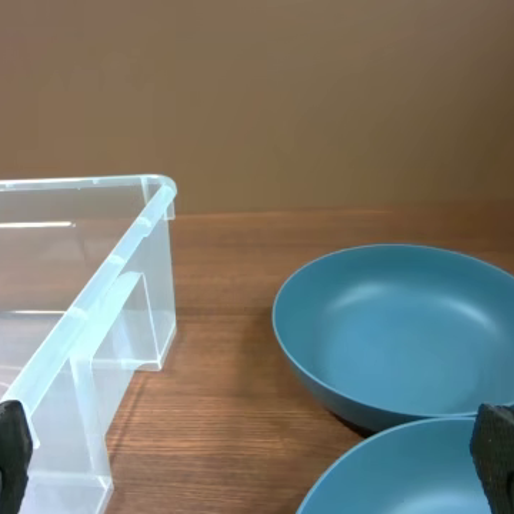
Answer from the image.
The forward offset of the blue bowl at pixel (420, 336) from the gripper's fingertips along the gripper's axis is 0.252 metres.
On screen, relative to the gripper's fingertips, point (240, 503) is lower.
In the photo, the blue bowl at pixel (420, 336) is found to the right of the gripper.
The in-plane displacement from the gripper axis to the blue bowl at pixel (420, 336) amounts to 0.129 metres right and 0.150 metres down.
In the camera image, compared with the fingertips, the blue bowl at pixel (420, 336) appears higher.
